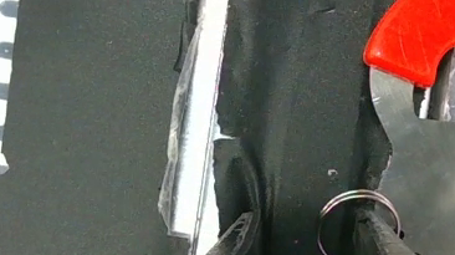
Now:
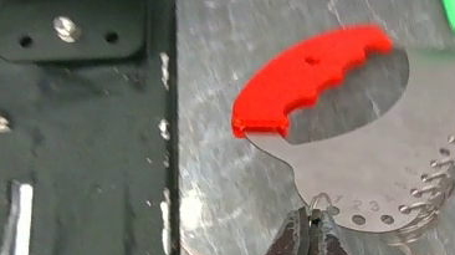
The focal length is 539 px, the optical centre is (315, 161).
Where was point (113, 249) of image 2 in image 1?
[344, 113]
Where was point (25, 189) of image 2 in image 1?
out of view
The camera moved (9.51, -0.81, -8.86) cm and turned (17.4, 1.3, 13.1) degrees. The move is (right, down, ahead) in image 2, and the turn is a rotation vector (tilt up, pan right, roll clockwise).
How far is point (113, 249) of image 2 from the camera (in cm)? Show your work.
Match in image 1: (344, 113)
Lens distortion: small
Corrected for the turn = (344, 113) rotated by (-17.4, -1.3, -13.1) degrees = (339, 273)
Parallax in x = 339 − 113 = 226 px
Pixels from centre = 339 − 315 = 24 px
Depth = (focal length × move right − pixels from centre × move ahead) / parallax = (539 × 9.51 − 24 × (-8.86)) / 226 = (5125.89 − (-212.64)) / 226 = 5338.53 / 226 = 23.6 cm
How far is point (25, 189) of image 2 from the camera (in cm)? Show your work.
Match in image 1: out of view, so can't triangulate
Estimated depth ≈ 23.8 cm
